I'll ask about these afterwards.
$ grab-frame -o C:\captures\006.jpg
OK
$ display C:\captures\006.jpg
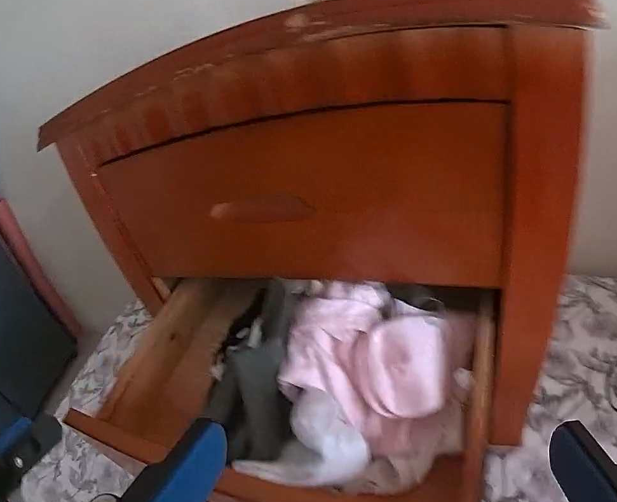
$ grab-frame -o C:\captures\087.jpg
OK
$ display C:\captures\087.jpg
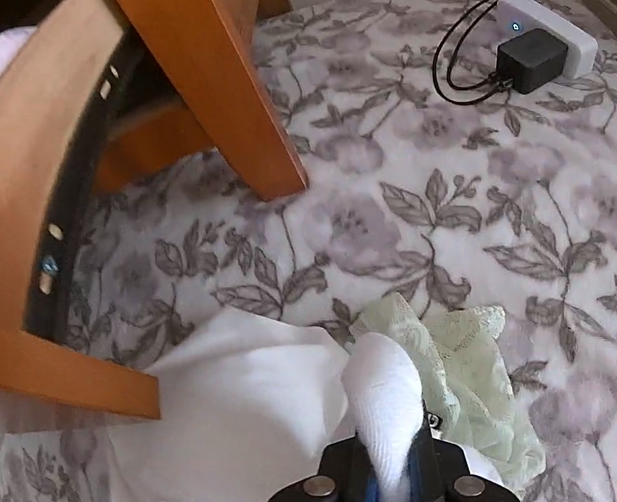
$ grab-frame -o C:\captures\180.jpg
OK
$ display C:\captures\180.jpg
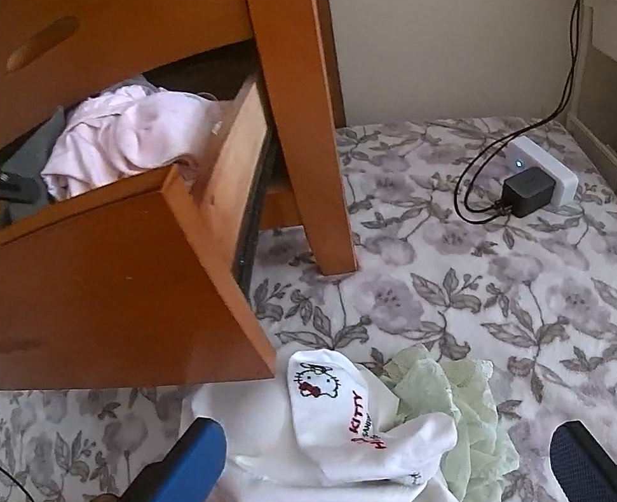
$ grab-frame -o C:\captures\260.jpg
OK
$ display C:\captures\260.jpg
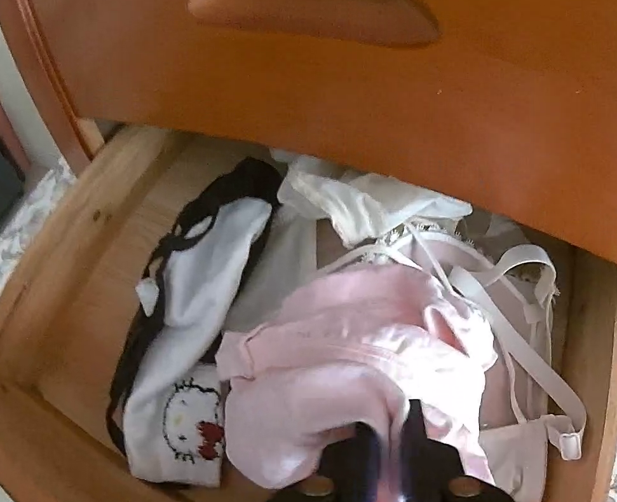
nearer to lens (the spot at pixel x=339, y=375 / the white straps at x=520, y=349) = The spot at pixel x=339, y=375.
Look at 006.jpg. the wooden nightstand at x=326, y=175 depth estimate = 0.277m.
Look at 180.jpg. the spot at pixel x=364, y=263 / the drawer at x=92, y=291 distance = 0.320m.
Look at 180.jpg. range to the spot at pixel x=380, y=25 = 0.569m.
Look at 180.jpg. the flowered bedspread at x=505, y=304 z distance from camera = 0.364m.
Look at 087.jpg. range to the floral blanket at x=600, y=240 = 0.226m.
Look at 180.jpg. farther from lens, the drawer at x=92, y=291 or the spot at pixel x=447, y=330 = The spot at pixel x=447, y=330.
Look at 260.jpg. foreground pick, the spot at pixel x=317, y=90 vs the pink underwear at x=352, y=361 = The pink underwear at x=352, y=361.
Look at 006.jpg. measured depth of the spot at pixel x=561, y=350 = 0.483m.
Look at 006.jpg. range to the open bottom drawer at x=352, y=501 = 0.185m.
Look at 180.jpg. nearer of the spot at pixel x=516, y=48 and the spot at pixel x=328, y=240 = The spot at pixel x=328, y=240.
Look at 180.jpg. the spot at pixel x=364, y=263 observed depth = 0.445m.
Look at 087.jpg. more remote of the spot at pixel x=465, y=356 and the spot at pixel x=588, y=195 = The spot at pixel x=588, y=195.
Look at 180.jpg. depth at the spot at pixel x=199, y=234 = 0.162m.
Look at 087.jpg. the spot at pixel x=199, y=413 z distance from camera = 0.188m.
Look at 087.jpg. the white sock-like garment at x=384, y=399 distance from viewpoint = 0.095m.
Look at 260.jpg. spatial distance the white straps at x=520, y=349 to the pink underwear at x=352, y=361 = 0.132m.
